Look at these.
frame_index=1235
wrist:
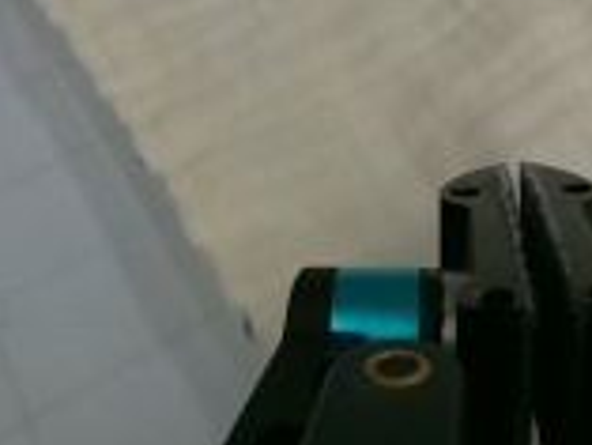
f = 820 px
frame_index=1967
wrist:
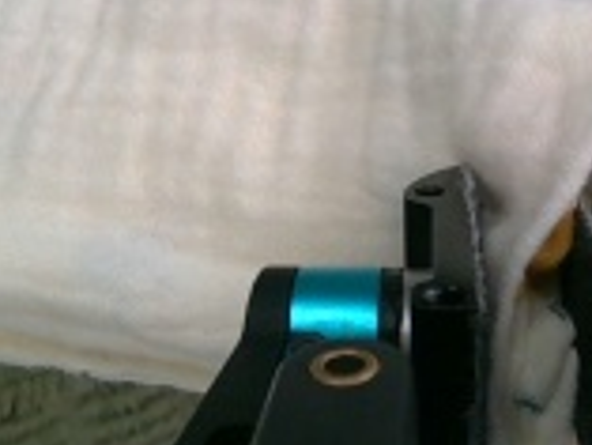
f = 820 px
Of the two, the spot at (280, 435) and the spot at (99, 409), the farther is the spot at (99, 409).
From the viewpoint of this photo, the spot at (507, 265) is 3.8 inches away.
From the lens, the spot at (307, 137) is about 5.3 inches away.
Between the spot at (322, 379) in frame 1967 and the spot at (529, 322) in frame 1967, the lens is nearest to the spot at (322, 379) in frame 1967.
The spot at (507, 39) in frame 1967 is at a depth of 4.4 inches.
